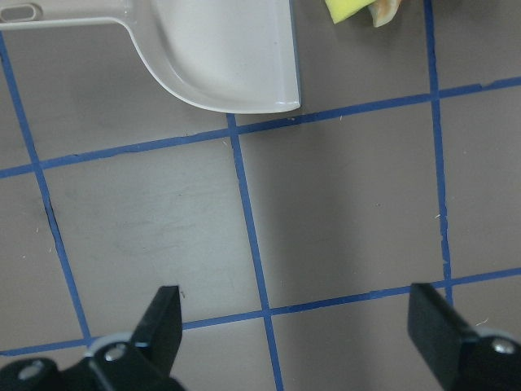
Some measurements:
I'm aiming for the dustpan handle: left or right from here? left
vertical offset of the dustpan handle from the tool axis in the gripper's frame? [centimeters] up 16.0 centimeters
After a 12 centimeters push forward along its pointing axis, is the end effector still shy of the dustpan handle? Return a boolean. true
